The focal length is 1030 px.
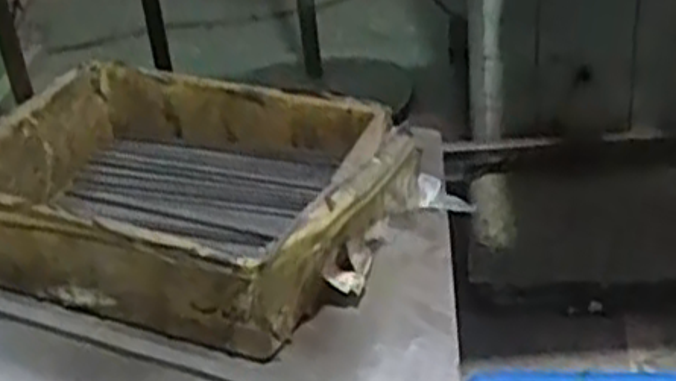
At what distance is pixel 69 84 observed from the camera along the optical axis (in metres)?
0.74

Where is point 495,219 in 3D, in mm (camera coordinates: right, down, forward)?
(282, 52, 1828)

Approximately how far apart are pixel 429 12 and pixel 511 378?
5.445 ft

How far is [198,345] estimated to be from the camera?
600 mm

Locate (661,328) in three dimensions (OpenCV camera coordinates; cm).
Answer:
(51.9, 22.2, 163.5)

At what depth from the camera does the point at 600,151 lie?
2067mm

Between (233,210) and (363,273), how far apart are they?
10.9cm

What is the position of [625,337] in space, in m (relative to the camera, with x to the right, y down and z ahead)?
(0.464, 0.238, 1.651)

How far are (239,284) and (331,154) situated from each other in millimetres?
170

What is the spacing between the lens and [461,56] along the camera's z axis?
2.12 meters

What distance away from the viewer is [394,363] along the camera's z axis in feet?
1.91

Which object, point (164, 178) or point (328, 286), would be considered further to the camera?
point (164, 178)

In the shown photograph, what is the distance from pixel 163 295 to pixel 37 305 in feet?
0.32

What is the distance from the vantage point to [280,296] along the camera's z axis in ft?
1.89

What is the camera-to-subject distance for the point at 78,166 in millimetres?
753

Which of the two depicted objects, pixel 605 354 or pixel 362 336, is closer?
pixel 362 336

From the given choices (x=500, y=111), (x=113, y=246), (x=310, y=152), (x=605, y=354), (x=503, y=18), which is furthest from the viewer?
(x=500, y=111)

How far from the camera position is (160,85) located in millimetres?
752

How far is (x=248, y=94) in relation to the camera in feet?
2.35

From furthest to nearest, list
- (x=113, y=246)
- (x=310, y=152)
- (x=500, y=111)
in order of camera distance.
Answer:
(x=500, y=111) → (x=310, y=152) → (x=113, y=246)

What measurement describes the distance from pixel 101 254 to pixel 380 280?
16.8cm

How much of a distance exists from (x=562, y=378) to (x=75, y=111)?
62.2 centimetres

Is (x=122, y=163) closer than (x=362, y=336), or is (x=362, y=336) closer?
(x=362, y=336)
